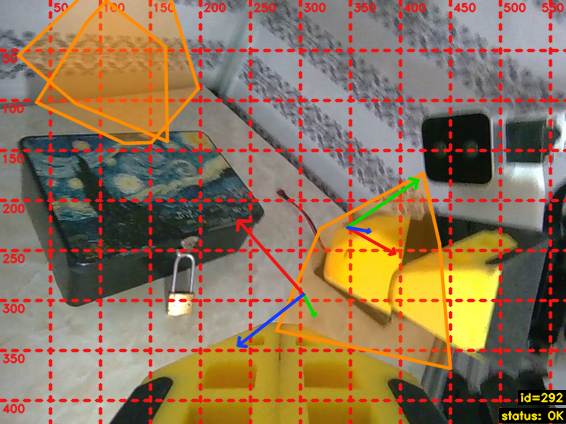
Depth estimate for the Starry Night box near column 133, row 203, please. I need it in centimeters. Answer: 38.2
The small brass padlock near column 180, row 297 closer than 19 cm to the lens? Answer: no
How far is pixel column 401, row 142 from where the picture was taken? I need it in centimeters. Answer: 68.8
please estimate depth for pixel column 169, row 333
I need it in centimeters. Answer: 39.4
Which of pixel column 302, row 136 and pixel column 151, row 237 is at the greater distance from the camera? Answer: pixel column 302, row 136
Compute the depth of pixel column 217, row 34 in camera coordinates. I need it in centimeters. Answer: 74.8
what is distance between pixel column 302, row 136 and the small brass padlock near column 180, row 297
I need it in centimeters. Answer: 51.9
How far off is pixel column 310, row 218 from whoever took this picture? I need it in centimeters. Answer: 66.0
